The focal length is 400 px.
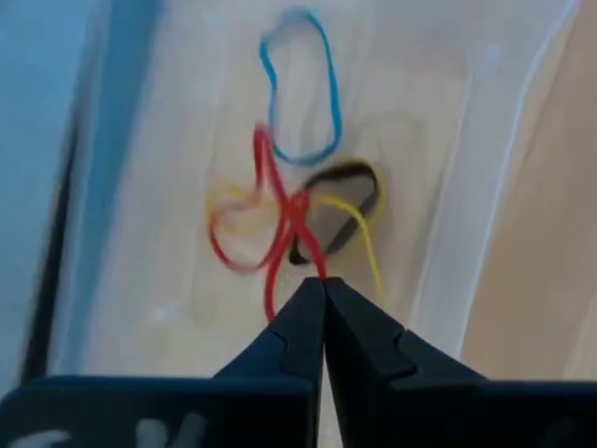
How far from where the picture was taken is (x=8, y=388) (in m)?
0.243

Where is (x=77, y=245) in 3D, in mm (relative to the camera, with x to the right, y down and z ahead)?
(-125, 12, 224)

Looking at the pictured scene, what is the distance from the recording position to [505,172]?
7.13 inches

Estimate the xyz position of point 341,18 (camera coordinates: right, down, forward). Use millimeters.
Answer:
(20, -97, 190)

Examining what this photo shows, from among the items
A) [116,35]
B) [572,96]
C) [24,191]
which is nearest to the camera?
[572,96]

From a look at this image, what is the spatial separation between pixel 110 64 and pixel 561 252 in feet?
0.784

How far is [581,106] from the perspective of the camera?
0.174 meters

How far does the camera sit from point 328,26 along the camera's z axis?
0.191 metres

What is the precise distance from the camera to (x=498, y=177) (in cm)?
18.2

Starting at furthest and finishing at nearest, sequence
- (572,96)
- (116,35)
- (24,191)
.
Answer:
(24,191) → (116,35) → (572,96)

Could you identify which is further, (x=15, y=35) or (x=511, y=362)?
(x=15, y=35)

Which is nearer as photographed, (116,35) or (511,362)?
(511,362)

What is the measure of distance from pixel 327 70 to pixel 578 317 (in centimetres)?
16.0

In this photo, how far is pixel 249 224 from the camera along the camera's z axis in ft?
0.674

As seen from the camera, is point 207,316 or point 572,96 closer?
point 572,96

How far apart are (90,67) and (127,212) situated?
8.0 centimetres

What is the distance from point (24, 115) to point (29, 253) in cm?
8.0

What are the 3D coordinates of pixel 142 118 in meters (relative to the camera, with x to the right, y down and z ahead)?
(-0.083, -0.056, 0.213)

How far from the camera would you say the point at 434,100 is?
184mm

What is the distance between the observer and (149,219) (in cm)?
21.6

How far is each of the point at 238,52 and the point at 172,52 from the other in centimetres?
3.6

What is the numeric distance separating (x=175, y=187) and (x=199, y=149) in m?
0.024

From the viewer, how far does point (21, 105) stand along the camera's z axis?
0.226 m
